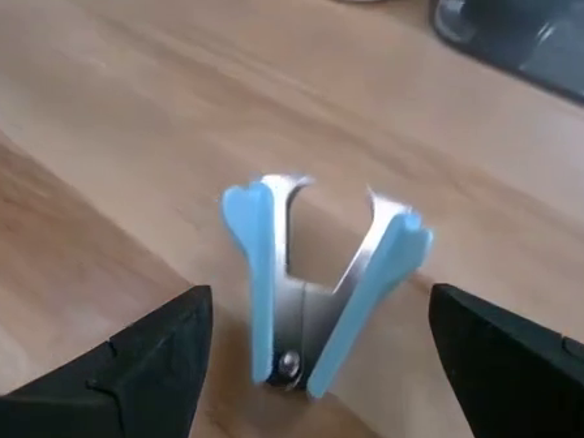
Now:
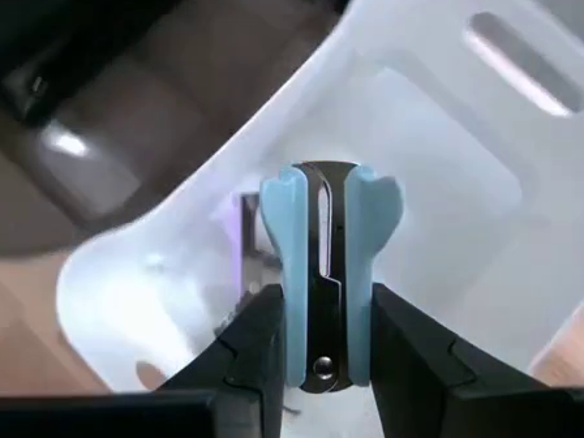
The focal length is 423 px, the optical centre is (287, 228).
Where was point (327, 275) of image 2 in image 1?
moved
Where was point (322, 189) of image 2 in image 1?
moved
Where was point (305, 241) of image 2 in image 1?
moved
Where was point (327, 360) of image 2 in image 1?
moved
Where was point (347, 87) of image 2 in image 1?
out of view
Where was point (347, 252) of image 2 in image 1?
moved
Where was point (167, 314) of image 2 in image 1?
out of view
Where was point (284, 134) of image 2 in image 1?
out of view
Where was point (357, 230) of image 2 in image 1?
moved
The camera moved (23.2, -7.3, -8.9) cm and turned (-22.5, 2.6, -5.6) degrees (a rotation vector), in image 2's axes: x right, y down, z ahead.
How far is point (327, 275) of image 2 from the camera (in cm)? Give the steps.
Same point in image 1: it moved, so can't triangulate
Depth: about 9.5 cm
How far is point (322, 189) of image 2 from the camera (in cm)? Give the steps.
Same point in image 1: it moved, so can't triangulate
Depth: about 9.8 cm
